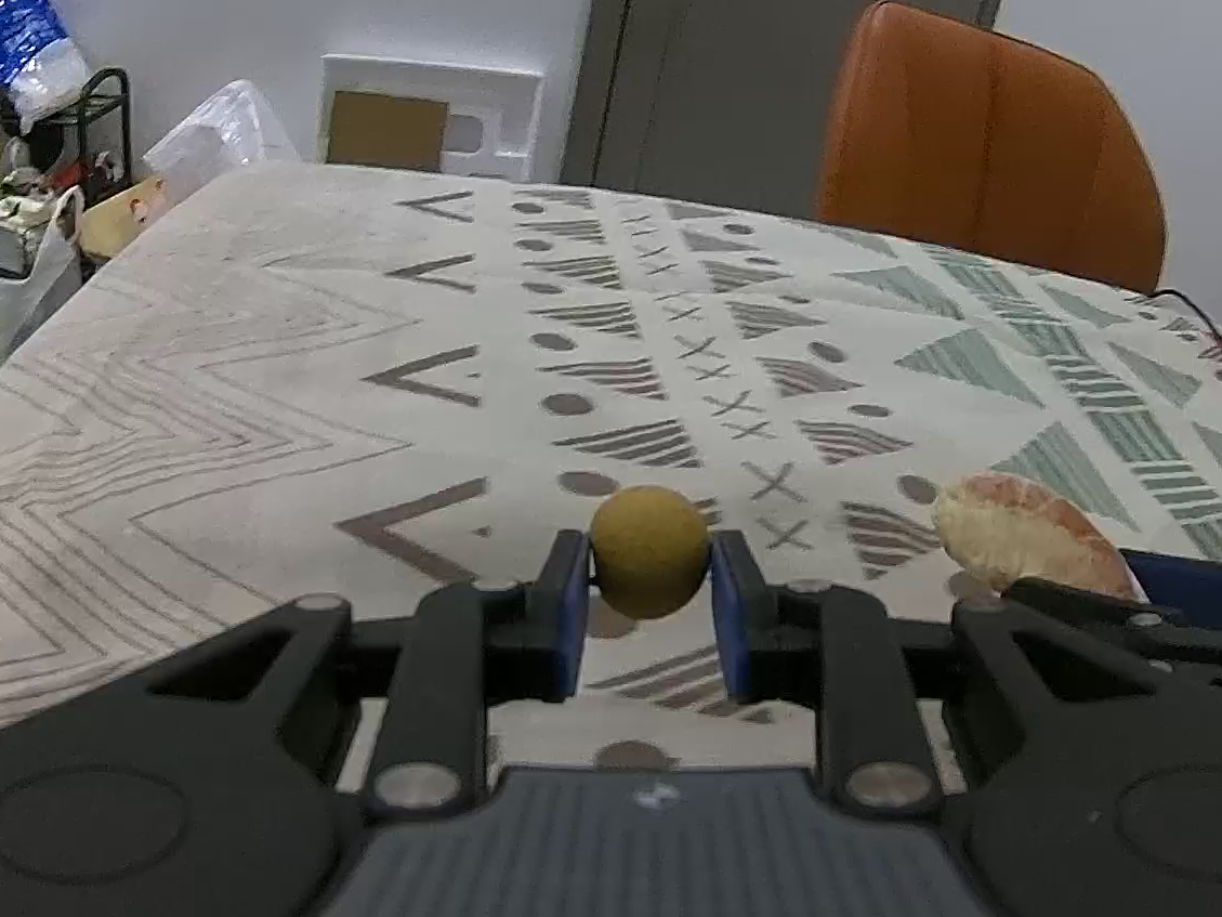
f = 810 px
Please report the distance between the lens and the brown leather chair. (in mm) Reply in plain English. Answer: Maybe 739 millimeters.
